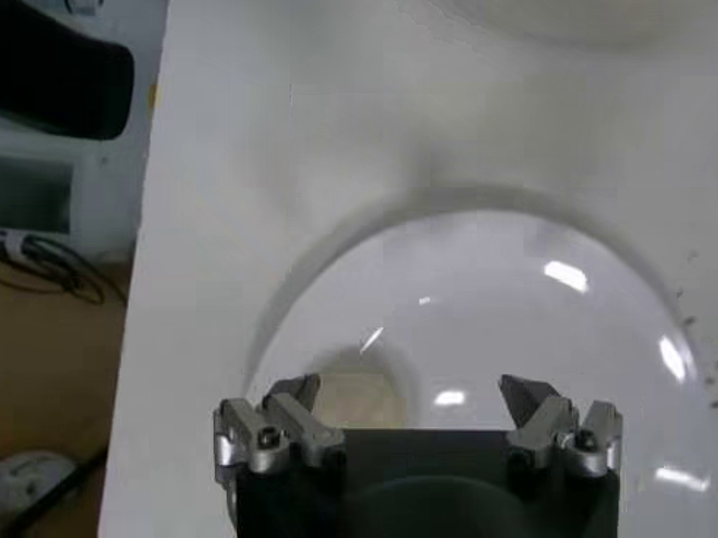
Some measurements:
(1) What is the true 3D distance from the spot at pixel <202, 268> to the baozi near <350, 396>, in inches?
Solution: Estimated: 5.4 in.
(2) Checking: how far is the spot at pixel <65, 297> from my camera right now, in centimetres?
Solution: Somewhere near 103.6 cm.
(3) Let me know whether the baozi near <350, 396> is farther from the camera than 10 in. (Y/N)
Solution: Y.
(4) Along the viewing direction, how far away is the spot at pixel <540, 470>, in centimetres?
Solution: That's 14.4 cm.
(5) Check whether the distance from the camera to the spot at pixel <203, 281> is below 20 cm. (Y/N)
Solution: N.
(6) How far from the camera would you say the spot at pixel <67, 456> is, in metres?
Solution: Its depth is about 1.026 m.
